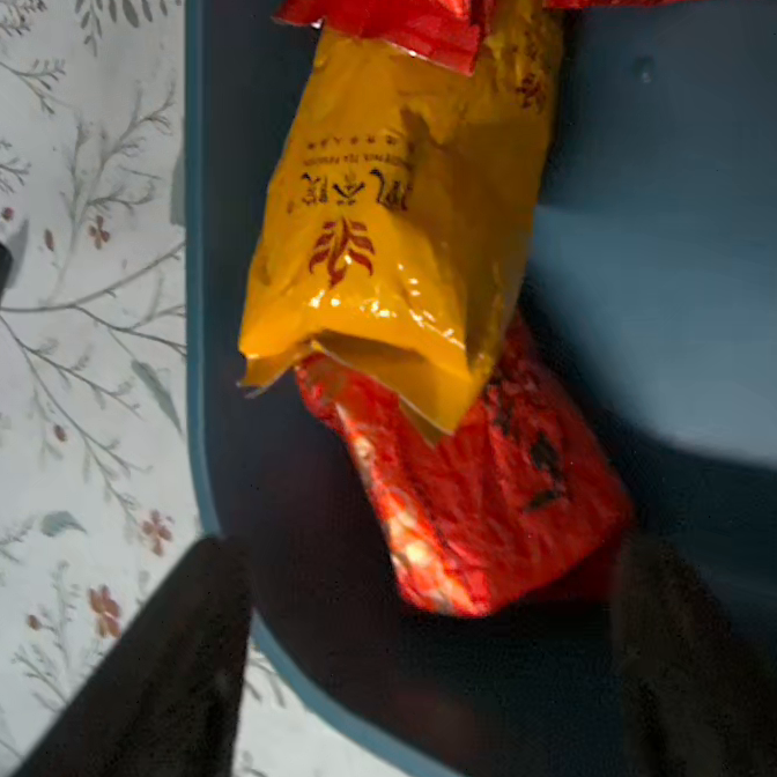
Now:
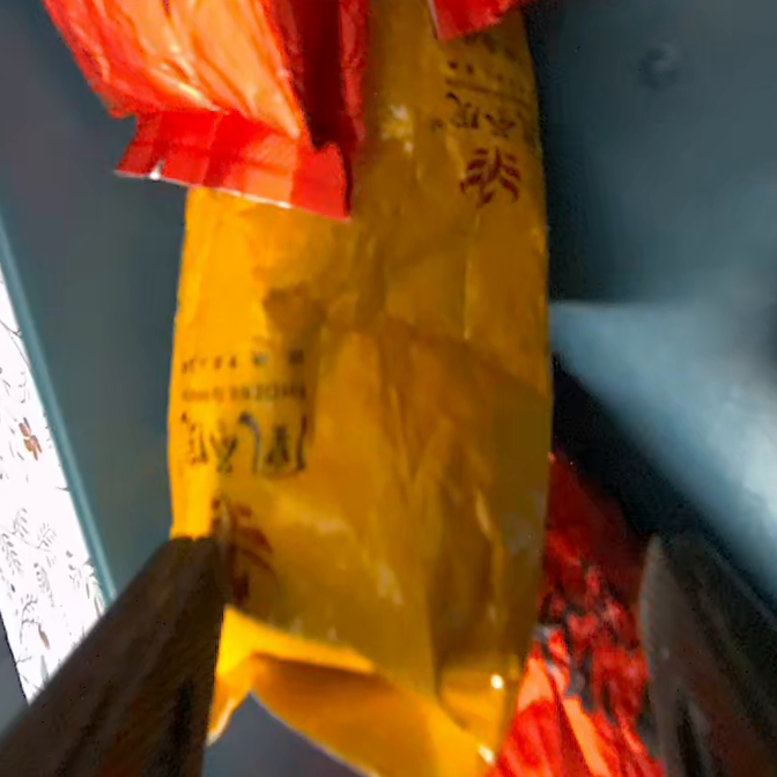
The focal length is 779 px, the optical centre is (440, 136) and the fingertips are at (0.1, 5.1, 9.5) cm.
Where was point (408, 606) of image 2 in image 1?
[456, 304]
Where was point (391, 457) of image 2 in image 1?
[457, 219]
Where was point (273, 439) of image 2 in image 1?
[391, 188]
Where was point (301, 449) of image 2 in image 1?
[405, 199]
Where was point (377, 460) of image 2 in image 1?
[449, 218]
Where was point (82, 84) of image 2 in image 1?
out of view
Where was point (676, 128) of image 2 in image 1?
[642, 106]
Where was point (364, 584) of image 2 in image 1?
[432, 285]
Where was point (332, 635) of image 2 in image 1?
[397, 316]
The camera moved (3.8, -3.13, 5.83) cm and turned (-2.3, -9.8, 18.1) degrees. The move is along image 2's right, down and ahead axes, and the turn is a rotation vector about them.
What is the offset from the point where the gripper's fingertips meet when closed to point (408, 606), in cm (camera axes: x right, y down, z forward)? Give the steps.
Same point in image 1: (456, 304)
Lens distortion: small
Without the rotation = (456, 304) rotated by (2.3, 9.8, -18.1) degrees = (636, 241)
Disparity in y = 241 - 606 = -365 px
Pixels from centre = 241 - 136 = 105 px
Depth = (focal length * move down - pixels from centre * move ahead) / disparity = (779 * (-3.13) - 105 * 5.83) / (-365) = (-2438.27 - 612.15) / (-365) = -3050.42 / (-365) = 8.4 cm
Right of the camera ~ -0.3 cm
Down from the camera ~ 4.7 cm
From the fingertips = (right, down, depth) - fingertips = (-0.3, 4.7, 8.4) - (0.1, 5.1, 9.5) = (-0.4, -0.4, -1.1) cm
Is that point where the fingertips would close? yes
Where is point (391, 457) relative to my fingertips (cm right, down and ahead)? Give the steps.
Same point in image 1: (457, 219)
Lens distortion: small
Without the rotation = (457, 219) rotated by (2.3, 9.8, -18.1) degrees = (610, 159)
Disparity in y = 159 - 457 = -298 px
Pixels from centre = 159 - 136 = 23 px
Depth = (focal length * move down - pixels from centre * move ahead) / disparity = (779 * (-3.13) - 23 * 5.83) / (-298) = (-2438.27 - 134.09) / (-298) = -2572.36 / (-298) = 8.6 cm
Right of the camera ~ -0.5 cm
Down from the camera ~ 3.3 cm
From the fingertips = (right, down, depth) - fingertips = (-0.5, 3.3, 8.6) - (0.1, 5.1, 9.5) = (-0.6, -1.8, -0.9) cm
Is that point where the fingertips would close? no
